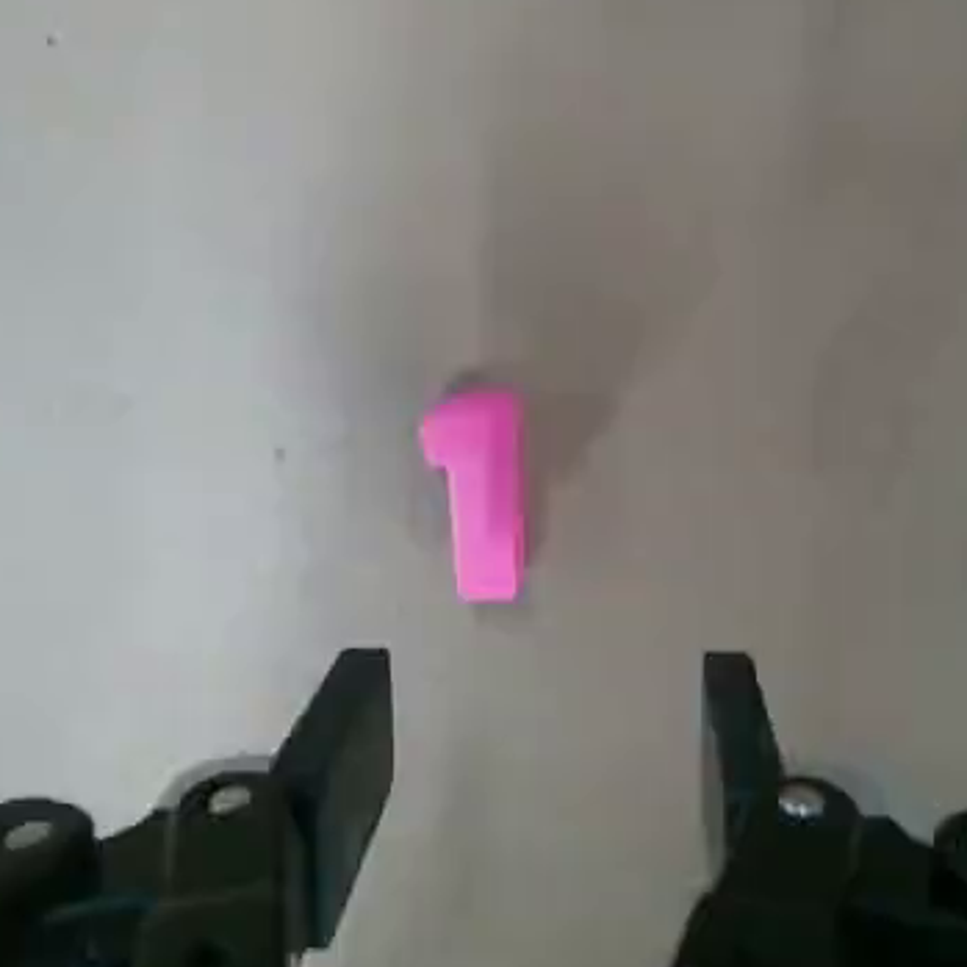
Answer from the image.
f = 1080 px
What's the camera depth reading for the pink block @ (475, 428)? Answer in a sentence. That's 19.1 cm.
The gripper needs to line up with the pink block @ (475, 428); what side-to-side move does that take? Tell me briefly. Looks like 1.6 cm left.
In this camera frame, is the pink block @ (475, 428) above or below where the gripper is pointing, i.e. should it move up or down? Answer in a sentence. It has to go up to point at the pink block @ (475, 428).
